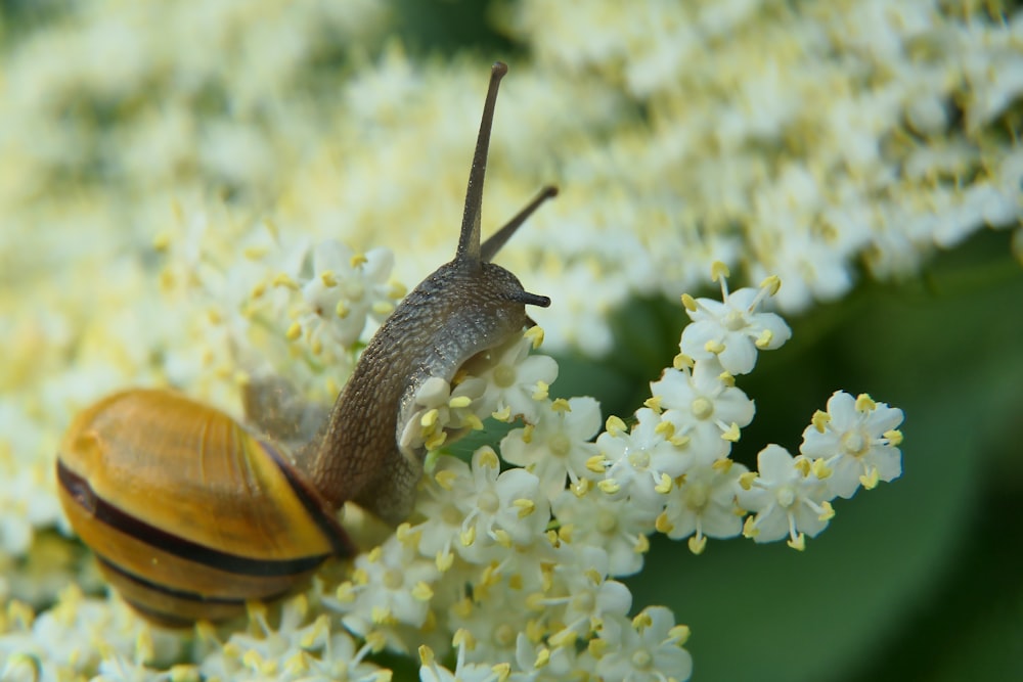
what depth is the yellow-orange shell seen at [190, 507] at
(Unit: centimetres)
9.8 cm.
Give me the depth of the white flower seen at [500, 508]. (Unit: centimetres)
9.0 cm.
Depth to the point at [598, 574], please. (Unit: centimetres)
9.0 cm.
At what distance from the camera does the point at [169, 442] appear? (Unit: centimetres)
10.0 cm.
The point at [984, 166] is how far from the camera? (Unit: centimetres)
10.7 cm.
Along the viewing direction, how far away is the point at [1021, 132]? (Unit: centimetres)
11.0 cm.
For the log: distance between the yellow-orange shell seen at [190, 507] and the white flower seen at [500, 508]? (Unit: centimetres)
2.2 cm.
